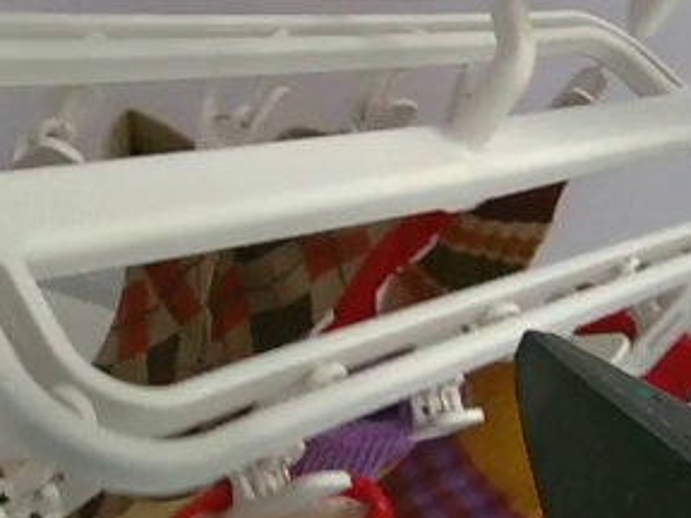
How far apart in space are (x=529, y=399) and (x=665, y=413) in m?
0.04

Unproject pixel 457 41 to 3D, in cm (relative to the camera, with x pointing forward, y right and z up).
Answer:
(33.6, 3.9, 7.7)

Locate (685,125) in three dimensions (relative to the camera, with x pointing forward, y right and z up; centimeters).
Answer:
(36.4, 12.6, 5.0)

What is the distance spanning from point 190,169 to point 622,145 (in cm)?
16.9

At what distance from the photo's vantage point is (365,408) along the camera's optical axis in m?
0.21

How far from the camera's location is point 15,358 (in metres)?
0.17

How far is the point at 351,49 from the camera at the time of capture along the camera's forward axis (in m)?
0.30

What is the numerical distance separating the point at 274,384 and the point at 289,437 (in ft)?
0.04

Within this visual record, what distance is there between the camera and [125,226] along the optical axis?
7.89 inches

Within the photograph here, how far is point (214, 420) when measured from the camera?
19.2cm

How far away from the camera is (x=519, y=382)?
0.15 metres

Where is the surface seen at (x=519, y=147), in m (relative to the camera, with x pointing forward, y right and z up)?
(0.297, 0.053, 0.035)

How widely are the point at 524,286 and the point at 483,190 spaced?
0.04 meters

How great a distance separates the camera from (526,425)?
15.0 cm

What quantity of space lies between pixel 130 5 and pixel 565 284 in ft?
1.58

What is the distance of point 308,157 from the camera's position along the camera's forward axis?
0.25 meters

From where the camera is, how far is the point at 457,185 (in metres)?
0.28
